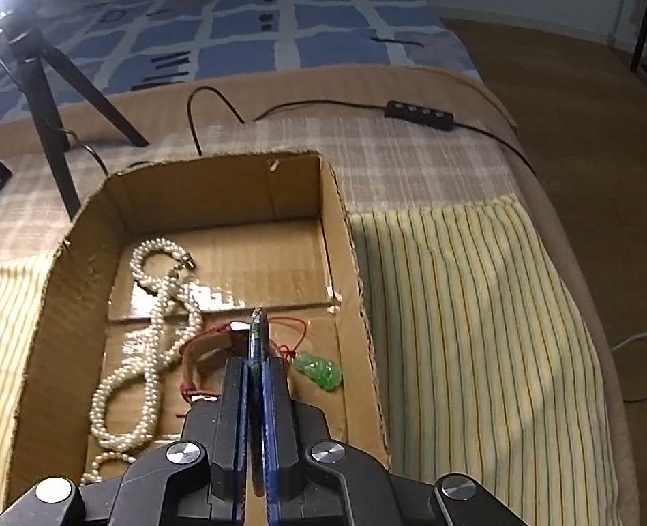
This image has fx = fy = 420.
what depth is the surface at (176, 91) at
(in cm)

44.9 cm

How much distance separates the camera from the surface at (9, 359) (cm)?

24.3 cm

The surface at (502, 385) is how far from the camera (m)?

0.233 m

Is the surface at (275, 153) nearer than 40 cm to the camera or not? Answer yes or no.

yes

